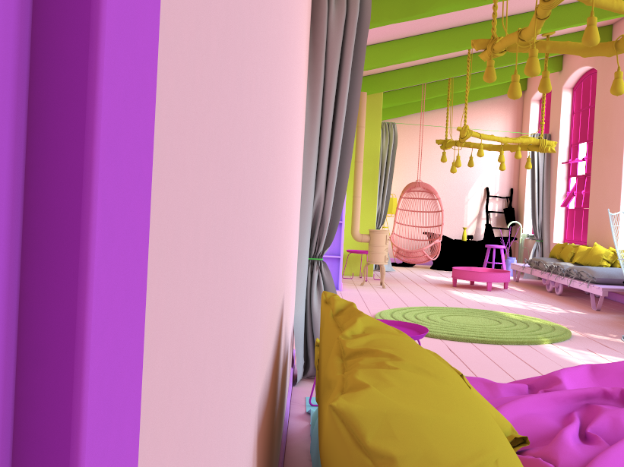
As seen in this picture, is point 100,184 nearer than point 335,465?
Yes

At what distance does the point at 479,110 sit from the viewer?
1438 centimetres

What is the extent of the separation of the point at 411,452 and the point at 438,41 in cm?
755

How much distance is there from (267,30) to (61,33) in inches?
30.4

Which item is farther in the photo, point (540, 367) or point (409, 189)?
point (409, 189)

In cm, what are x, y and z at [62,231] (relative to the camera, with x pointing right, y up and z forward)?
(-8, 0, 22)

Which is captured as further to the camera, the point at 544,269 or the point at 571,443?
the point at 544,269

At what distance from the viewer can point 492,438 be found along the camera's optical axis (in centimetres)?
145

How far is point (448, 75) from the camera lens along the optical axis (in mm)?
10158

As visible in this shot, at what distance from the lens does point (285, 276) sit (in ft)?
7.29

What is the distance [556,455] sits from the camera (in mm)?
1995

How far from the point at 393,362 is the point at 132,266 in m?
1.25

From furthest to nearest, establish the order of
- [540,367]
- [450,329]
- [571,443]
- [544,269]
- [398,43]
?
[544,269], [398,43], [450,329], [540,367], [571,443]

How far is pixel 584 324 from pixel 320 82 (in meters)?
4.47

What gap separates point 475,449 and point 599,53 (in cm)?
440

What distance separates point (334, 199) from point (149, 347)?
4.22 m

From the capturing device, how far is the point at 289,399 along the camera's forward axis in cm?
347

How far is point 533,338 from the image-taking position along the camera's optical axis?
5942 millimetres

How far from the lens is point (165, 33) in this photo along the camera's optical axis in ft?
1.07

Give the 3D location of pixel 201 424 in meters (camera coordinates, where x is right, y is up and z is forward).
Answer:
(-0.08, -0.15, 0.52)

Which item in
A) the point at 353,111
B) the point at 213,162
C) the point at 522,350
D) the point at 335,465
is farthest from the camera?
the point at 522,350

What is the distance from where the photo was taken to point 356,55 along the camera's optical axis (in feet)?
14.7

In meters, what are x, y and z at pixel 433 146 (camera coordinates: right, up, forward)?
(2.61, 1.86, 14.41)
